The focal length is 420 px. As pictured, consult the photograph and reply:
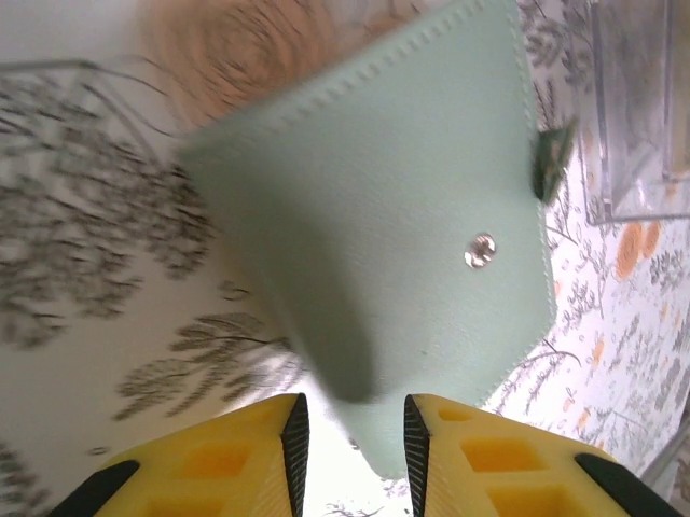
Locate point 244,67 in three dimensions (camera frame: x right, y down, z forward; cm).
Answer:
(-2.1, -3.8, 8.2)

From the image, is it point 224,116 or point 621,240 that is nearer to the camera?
point 224,116

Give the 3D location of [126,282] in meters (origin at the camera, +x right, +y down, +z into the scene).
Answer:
(-0.041, 0.004, 0.077)

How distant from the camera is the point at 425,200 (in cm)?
8.5

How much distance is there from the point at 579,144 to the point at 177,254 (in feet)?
0.570

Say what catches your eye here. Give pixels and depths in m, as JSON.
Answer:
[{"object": "holder", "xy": [399, 215], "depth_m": 0.084}]

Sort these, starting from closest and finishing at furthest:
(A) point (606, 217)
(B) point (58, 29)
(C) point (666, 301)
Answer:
1. (B) point (58, 29)
2. (A) point (606, 217)
3. (C) point (666, 301)

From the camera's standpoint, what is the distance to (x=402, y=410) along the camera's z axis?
10.3 centimetres

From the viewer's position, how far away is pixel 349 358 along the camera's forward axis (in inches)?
3.61

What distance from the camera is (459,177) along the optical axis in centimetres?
8.8

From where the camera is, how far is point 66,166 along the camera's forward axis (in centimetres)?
6.8

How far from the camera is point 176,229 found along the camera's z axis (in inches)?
3.19

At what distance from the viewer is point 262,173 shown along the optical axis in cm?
7.0

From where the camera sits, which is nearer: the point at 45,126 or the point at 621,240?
the point at 45,126

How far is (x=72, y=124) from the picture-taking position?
0.067m

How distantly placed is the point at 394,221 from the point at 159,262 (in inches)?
1.82

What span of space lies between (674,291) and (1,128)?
442 mm

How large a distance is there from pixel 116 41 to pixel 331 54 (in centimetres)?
4.4
